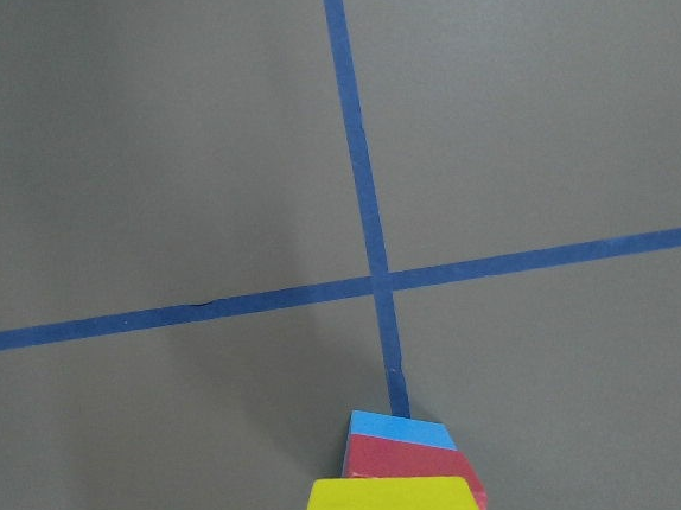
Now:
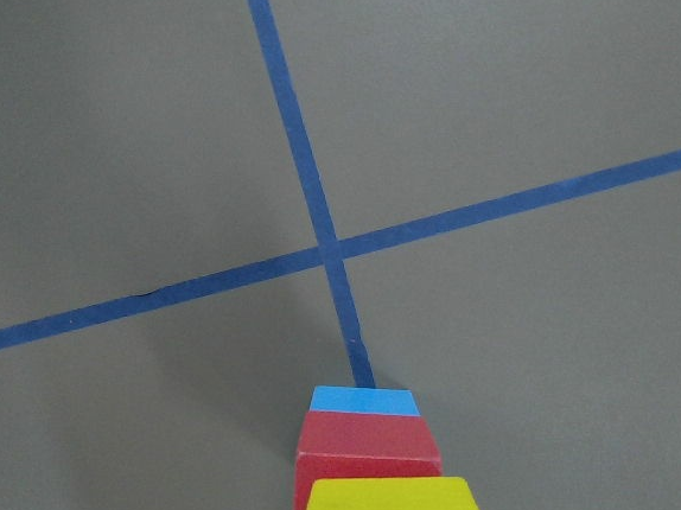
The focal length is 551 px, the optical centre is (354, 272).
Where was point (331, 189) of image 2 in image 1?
[388, 223]
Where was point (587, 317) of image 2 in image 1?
[621, 371]
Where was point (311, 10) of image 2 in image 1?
[388, 53]
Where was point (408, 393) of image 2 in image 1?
[443, 426]
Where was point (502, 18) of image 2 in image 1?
[567, 79]
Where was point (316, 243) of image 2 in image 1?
[368, 273]
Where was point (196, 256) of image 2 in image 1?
[252, 274]
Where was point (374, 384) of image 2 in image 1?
[409, 415]
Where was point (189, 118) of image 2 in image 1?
[261, 142]
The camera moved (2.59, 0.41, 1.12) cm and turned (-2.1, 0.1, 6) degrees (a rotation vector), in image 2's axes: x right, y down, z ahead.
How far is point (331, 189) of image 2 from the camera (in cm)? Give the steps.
Same point in image 1: (388, 223)
Lens distortion: small
Without the rotation = (388, 223) rotated by (2.1, -0.1, -6) degrees = (381, 199)
Shift in x = 381 - 331 = 50 px
Pixels from centre = 381 - 354 = 27 px
Depth = (focal length * move right - pixels from centre * move ahead) / shift = (551 * 2.59 - 27 * 1.12) / 50 = (1427.09 - 30.24) / 50 = 1396.85 / 50 = 27.9 cm
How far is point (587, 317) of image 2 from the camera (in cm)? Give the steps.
Same point in image 1: (621, 371)
Lens distortion: small
Without the rotation = (621, 371) rotated by (2.1, -0.1, -6) degrees = (626, 322)
Shift in x = 626 - 587 = 39 px
Pixels from centre = 626 - 354 = 272 px
Depth = (focal length * move right - pixels from centre * move ahead) / shift = (551 * 2.59 - 272 * 1.12) / 39 = (1427.09 - 304.64) / 39 = 1122.45 / 39 = 28.8 cm
